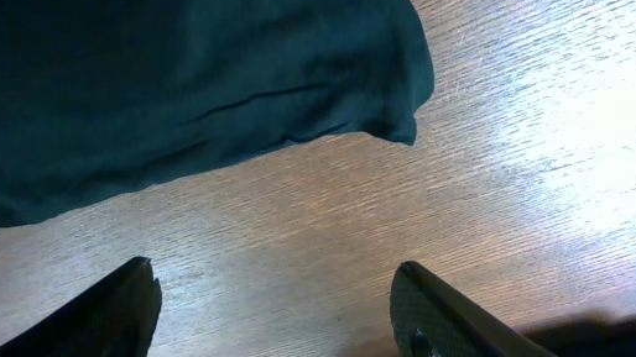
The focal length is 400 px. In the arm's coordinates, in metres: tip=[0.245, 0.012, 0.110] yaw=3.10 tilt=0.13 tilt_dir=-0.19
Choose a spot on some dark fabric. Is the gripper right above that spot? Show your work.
Dark fabric: at (125, 47)
Spot straight below the gripper: (305, 112)
Error right in the image ≈ -0.091 m
Error up in the image ≈ 0.029 m
Image right, in the arm's axes = (cos(yaw), sin(yaw)) = (cos(3.10), sin(3.10)) = (-0.999, 0.042)
Image up, in the arm's axes = (-sin(yaw), cos(yaw)) = (-0.042, -0.999)
Move = error right * image right + error up * image up = -0.091 * (-0.999, 0.042) + 0.029 * (-0.042, -0.999) = (0.090, -0.033) m
Target = tip + move = (0.245, 0.012) + (0.090, -0.033) = (0.335, -0.021) m
Distance to move = sqrt(0.090^2 + (-0.033)^2) = 0.096 m
Lined up (within 0.02 m)? 0.096 >= 0.02, so no
